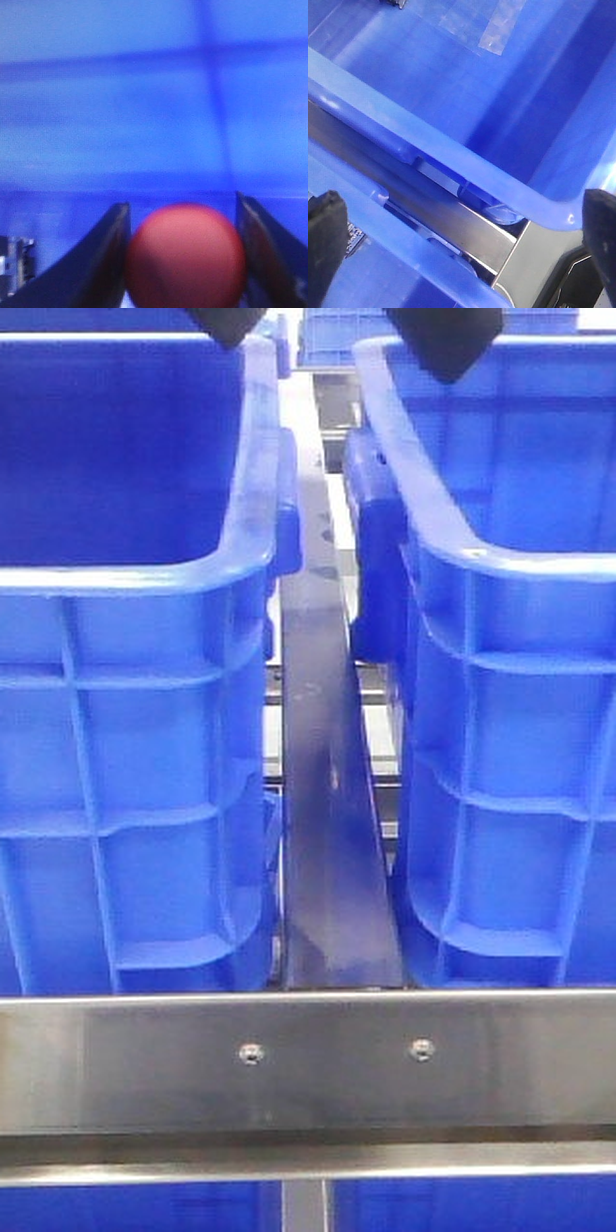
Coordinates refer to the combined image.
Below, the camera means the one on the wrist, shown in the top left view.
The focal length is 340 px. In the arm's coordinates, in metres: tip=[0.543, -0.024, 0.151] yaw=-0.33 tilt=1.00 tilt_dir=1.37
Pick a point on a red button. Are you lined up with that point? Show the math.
Red button: pixel (186, 255)
Going straight down, the gripper lands at: (183, 225)
Offset right in the image ≈ 0.004 m
Offset up in the image ≈ -0.015 m
Image right, in the arm's axes = (cos(yaw), sin(yaw)) = (cos(-0.33), sin(-0.33)) = (0.946, -0.324)
Image up, in the arm's axes = (-sin(yaw), cos(yaw)) = (0.324, 0.946)
Move = offset right · image right + offset up · image up = 0.004 · (0.946, -0.324) + (-0.015) · (0.324, 0.946) = (-0.001, -0.015) m
Target = tip + move = (0.543, -0.024) + (-0.001, -0.015) = (0.542, -0.039) m
Length of the move = √((-0.001)² + (-0.015)²) = 0.015 m
Lined up (within 0.02 m)? 0.015 < 0.02, so yes
